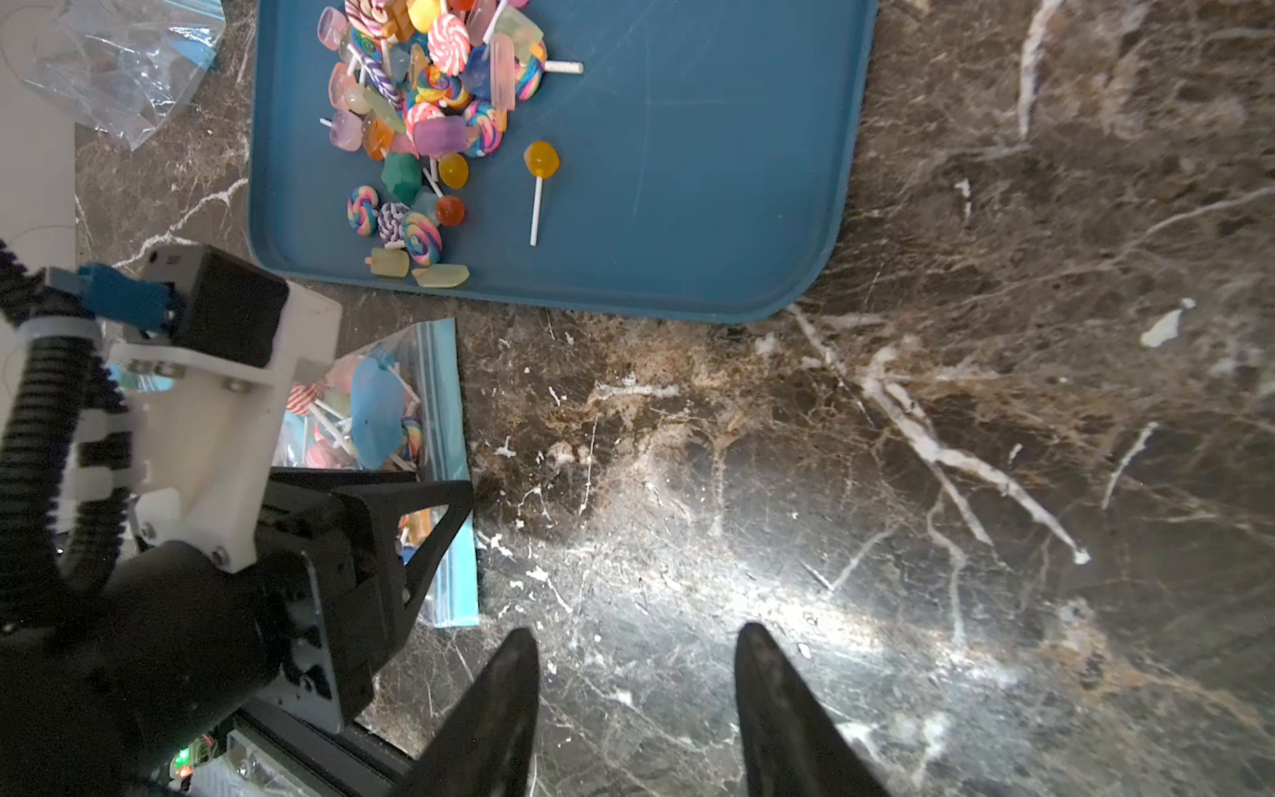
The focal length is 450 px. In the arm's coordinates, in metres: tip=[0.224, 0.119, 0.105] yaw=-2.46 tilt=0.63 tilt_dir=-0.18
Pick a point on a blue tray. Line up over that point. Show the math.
Blue tray: at (706, 142)
Spot straight below the gripper: (738, 528)
Gap right in the image ~ -0.013 m
Gap up in the image ~ 0.146 m
Image right, in the arm's axes = (cos(yaw), sin(yaw)) = (cos(-2.46), sin(-2.46)) = (-0.777, -0.630)
Image up, in the arm's axes = (-sin(yaw), cos(yaw)) = (0.630, -0.777)
Move = gap right * image right + gap up * image up = -0.013 * (-0.777, -0.630) + 0.146 * (0.630, -0.777) = (0.102, -0.105) m
Target = tip + move = (0.224, 0.119) + (0.102, -0.105) = (0.326, 0.014) m
Distance to move = sqrt(0.102**2 + (-0.105)**2) = 0.146 m
Lined up before the move (within 0.02 m)? 0.146 >= 0.02, so no
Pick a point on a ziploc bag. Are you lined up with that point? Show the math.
Ziploc bag: at (387, 396)
Spot straight below the gripper: (738, 528)
Gap right in the image ~ -0.207 m
Gap up in the image ~ 0.048 m
Image right, in the arm's axes = (cos(yaw), sin(yaw)) = (cos(-2.46), sin(-2.46)) = (-0.777, -0.630)
Image up, in the arm's axes = (-sin(yaw), cos(yaw)) = (0.630, -0.777)
Move = gap right * image right + gap up * image up = -0.207 * (-0.777, -0.630) + 0.048 * (0.630, -0.777) = (0.191, 0.093) m
Target = tip + move = (0.224, 0.119) + (0.191, 0.093) = (0.415, 0.212) m
Distance to move = sqrt(0.191**2 + 0.093**2) = 0.212 m
Lined up (within 0.02 m)? 0.212 >= 0.02, so no
